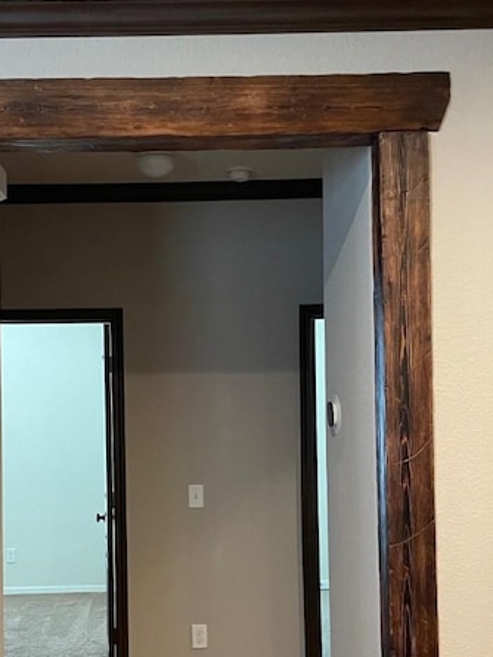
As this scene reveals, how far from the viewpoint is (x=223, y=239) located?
14.7ft

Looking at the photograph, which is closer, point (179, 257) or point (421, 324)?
point (421, 324)

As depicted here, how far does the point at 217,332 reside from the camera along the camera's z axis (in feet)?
14.5

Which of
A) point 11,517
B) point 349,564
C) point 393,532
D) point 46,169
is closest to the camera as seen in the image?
point 393,532

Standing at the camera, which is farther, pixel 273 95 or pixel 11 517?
pixel 11 517

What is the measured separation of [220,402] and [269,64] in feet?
6.92

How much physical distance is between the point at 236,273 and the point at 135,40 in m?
1.98

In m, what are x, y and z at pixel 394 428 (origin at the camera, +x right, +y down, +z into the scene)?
(0.42, 0.29, 2.50)

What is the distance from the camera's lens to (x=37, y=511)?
717cm

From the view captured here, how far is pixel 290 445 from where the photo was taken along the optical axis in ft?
14.4

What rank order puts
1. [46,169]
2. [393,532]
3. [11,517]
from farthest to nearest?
1. [11,517]
2. [46,169]
3. [393,532]

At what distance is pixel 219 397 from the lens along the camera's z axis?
14.4ft

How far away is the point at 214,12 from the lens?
2.56 m

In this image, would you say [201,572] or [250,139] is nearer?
[250,139]

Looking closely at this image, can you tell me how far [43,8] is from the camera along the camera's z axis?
2500 mm

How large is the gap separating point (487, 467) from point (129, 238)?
8.06 ft

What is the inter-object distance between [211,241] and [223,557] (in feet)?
5.26

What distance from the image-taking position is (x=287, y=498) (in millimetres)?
4340

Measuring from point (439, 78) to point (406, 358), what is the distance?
0.81 m

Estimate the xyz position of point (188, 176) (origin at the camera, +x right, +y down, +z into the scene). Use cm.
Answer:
(-29, -73, 428)

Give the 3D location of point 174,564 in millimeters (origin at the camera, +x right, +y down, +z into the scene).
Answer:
(-359, 1191, 4248)

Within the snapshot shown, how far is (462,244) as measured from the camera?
2600mm

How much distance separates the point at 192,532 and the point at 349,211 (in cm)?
199
